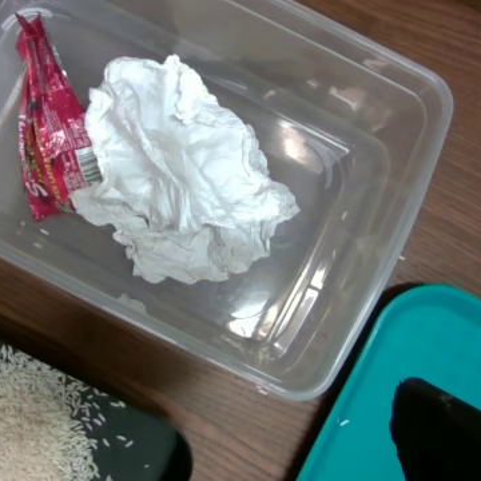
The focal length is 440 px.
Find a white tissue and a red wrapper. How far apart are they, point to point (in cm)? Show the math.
White tissue: at (193, 205), depth ≈ 28.7 cm
Red wrapper: at (59, 162), depth ≈ 29.6 cm
Difference across the image ≈ 9.6 cm
Depth difference = 29.6 - 28.7 = 0.9 cm
Total distance = sqrt(difference across the image^2 + depth difference^2) = sqrt(9.6^2 + 0.9^2) = 9.6 cm
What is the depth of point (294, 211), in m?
0.31
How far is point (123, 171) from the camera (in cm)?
29.6
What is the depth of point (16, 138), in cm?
32.2
